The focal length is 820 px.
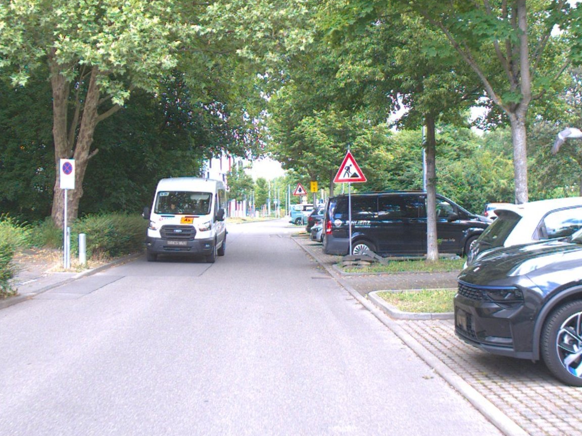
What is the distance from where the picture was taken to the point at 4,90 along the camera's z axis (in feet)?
100

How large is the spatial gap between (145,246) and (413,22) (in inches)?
611

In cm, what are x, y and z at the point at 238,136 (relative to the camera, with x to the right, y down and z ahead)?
(-241, -359, 3765)

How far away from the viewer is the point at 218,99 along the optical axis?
3266cm

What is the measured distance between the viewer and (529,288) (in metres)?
7.03

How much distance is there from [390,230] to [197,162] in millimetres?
19575

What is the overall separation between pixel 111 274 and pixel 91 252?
91.0 inches

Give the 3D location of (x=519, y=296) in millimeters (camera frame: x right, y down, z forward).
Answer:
(1984, 652, 7083)

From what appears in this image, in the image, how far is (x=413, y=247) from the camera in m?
22.4

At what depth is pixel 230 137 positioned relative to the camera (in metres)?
35.8

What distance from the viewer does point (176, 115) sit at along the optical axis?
35.2 metres

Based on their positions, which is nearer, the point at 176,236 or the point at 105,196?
the point at 176,236

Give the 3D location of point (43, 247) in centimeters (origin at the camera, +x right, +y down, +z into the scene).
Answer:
(-757, 86, 2498)

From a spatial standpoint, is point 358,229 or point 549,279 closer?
point 549,279

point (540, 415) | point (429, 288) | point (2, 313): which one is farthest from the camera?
point (429, 288)

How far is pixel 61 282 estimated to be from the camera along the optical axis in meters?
16.6

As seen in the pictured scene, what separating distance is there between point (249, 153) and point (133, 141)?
6.24 meters

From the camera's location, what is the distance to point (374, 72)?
1736cm

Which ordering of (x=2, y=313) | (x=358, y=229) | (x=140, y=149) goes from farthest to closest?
(x=140, y=149) > (x=358, y=229) > (x=2, y=313)

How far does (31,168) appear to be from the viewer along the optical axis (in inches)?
1198

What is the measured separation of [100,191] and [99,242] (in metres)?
15.8

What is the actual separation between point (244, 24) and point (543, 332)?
1427 cm

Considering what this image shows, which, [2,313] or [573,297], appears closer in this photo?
[573,297]
